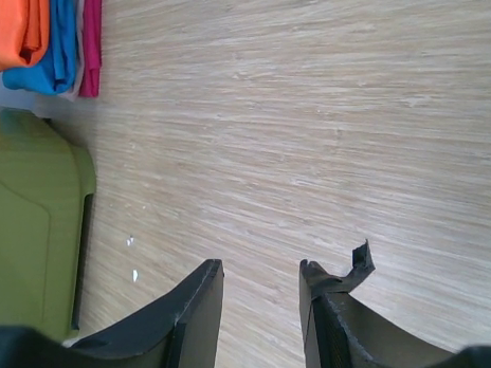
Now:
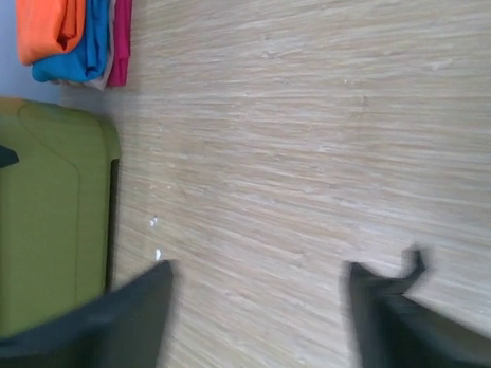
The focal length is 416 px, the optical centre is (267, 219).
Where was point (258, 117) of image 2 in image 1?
[230, 142]
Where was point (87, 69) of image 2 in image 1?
[55, 82]
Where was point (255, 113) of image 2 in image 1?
[227, 138]
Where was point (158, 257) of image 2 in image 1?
[135, 278]
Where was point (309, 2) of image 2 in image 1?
[280, 22]
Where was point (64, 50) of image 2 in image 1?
[27, 64]
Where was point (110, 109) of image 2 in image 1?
[84, 120]
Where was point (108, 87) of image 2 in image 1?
[80, 97]
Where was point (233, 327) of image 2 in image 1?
hidden
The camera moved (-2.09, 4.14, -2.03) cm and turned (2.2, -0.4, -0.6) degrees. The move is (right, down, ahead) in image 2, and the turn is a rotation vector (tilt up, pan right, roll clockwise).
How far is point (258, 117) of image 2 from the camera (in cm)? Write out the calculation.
Match in image 1: (230, 142)
Lens distortion: small
Without the rotation = (230, 142) rotated by (-2.2, 0.4, 0.6) degrees = (234, 158)
Disparity in y = 158 - 117 = 41 px
Pixels from centre = 158 - 219 = -61 px
Depth = (focal length × move down - pixels from centre × move ahead) / disparity = (416 × 4.14 - (-61) × (-2.03)) / 41 = (1722.24 - 123.83) / 41 = 1598.41 / 41 = 39.0 cm
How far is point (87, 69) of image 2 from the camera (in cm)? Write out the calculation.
Match in image 1: (55, 82)
Lens distortion: small
Without the rotation = (55, 82) rotated by (-2.2, 0.4, 0.6) degrees = (62, 98)
Disparity in y = 98 - 69 = 29 px
Pixels from centre = 98 - 219 = -121 px
Depth = (focal length × move down - pixels from centre × move ahead) / disparity = (416 × 4.14 - (-121) × (-2.03)) / 29 = (1722.24 - 245.63) / 29 = 1476.61 / 29 = 50.9 cm
